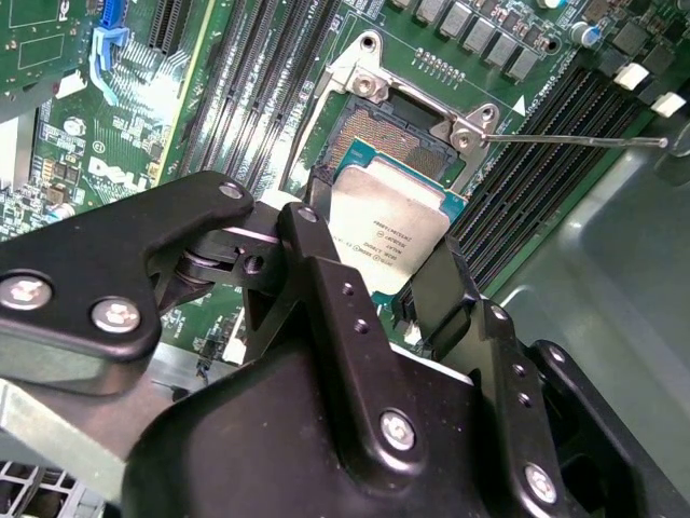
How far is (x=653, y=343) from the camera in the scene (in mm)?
147

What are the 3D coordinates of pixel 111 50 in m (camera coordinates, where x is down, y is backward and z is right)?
(-0.077, -0.159, -0.088)

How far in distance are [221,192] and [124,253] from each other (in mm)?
37

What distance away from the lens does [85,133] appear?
177 millimetres

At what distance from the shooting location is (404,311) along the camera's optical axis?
0.719 feet

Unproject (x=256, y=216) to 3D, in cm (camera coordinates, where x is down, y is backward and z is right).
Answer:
(-1.1, -11.7, -2.4)

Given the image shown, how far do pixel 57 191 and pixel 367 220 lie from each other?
5.61 inches

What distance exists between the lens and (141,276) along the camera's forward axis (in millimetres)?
72

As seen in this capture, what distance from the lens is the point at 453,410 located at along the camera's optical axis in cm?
8.5

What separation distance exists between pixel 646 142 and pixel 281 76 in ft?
0.495

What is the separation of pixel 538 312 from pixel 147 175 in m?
0.189

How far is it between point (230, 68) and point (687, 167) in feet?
0.583

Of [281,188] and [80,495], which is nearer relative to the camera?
[281,188]

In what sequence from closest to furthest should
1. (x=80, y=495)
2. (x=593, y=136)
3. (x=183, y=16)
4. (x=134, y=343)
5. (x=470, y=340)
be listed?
(x=134, y=343) → (x=470, y=340) → (x=183, y=16) → (x=593, y=136) → (x=80, y=495)

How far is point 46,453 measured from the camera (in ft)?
0.198

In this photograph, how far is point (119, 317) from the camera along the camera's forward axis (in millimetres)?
63

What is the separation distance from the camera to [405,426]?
0.216ft

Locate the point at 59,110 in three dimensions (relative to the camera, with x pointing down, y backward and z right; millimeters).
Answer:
(-59, -171, -115)

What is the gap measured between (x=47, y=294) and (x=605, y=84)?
0.191 meters

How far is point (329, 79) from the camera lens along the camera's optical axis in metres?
0.164

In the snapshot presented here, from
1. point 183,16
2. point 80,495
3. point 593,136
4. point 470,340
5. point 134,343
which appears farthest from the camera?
point 80,495

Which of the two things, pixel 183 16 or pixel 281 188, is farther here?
pixel 281 188
